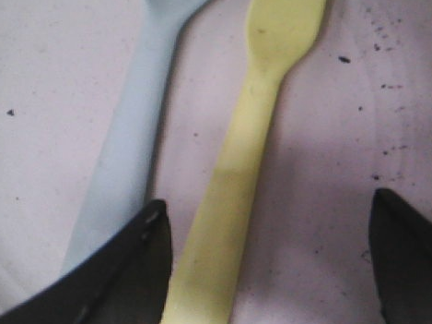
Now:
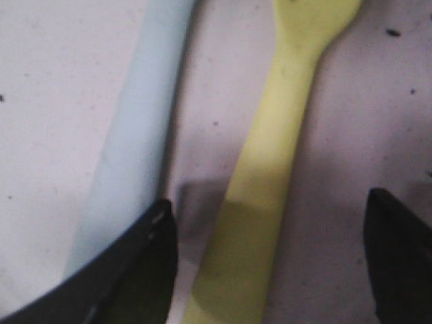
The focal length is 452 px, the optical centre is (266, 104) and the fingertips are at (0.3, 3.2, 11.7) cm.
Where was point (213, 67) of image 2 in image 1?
[194, 87]
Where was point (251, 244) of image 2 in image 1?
[225, 236]
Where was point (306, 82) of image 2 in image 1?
[271, 100]
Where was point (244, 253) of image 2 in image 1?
[219, 244]
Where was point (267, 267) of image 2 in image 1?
[238, 256]
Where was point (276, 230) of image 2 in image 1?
[246, 225]
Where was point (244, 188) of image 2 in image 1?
[219, 190]
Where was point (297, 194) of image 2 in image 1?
[264, 194]
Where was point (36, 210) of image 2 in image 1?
[40, 209]
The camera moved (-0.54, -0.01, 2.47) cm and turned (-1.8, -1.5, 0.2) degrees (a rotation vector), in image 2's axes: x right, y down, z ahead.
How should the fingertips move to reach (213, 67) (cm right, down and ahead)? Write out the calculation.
In image 1: (194, 87)
Lens distortion: small
Without the rotation = (194, 87) rotated by (1.8, 1.5, -0.2) degrees = (206, 73)
Parallax in x = 206 − 213 = -7 px, too small to triangulate
Depth by eye ≈ 13.1 cm
Right of the camera = (x − centre x) × depth / focal length = (213 − 266) × 13.1 / 452 = -1.5 cm
Down from the camera = (y − centre y) × depth / focal length = (67 − 104) × 13.1 / 452 = -1.1 cm
From the fingertips = (right, down, depth) − fingertips = (-1.5, -1.1, 13.1) − (0.3, 3.2, 11.7) = (-1.8, -4.3, 1.4) cm
Between the fingers? no
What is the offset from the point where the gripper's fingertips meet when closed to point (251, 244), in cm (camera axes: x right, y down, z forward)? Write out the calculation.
In image 1: (225, 236)
Lens distortion: small
Without the rotation = (225, 236) rotated by (1.8, 1.5, -0.2) degrees = (238, 221)
Parallax in y = 221 − 244 = -23 px
Pixels from centre = 221 − 104 = 117 px
Depth = (focal length × move down − pixels from centre × move ahead) / parallax = (452 × (-0.01) − 117 × 2.47) / (-23) = (-4.52 − 288.99) / (-23) = -293.51 / (-23) = 12.8 cm
Right of the camera = (x − centre x) × depth / focal length = (251 − 266) × 12.8 / 452 = -0.4 cm
Down from the camera = (y − centre y) × depth / focal length = (244 − 104) × 12.8 / 452 = 4.0 cm
From the fingertips = (right, down, depth) − fingertips = (-0.4, 4.0, 12.8) − (0.3, 3.2, 11.7) = (-0.7, 0.8, 1.1) cm
Between the fingers? maybe
